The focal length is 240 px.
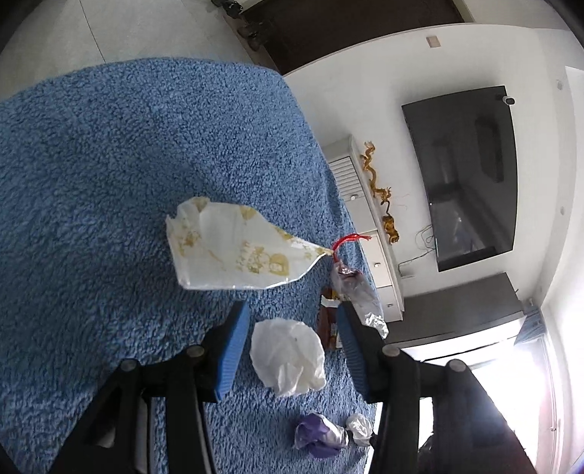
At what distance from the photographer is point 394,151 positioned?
56.94 inches

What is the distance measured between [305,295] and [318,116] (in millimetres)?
1530

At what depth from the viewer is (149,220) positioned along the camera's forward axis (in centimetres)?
9.0

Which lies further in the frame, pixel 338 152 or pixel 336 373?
pixel 338 152

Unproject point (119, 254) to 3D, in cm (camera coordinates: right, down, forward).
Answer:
(-6.8, 0.6, 7.3)

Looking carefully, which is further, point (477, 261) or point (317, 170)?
point (477, 261)

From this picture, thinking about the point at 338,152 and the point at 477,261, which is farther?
the point at 477,261

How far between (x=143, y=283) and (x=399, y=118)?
165.4cm

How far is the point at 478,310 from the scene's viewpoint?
1.684 m

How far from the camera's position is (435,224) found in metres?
1.663

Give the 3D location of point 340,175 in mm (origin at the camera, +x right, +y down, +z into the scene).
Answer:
(295, -384, 1392)

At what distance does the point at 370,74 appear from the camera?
1.184 metres

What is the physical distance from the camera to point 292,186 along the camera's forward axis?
0.755 ft

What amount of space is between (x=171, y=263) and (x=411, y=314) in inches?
99.63

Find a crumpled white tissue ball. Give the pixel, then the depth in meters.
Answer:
(287,356), 0.124 meters

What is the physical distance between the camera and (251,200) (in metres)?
0.163

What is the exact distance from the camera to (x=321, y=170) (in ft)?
1.084

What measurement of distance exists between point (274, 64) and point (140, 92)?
2.173 m
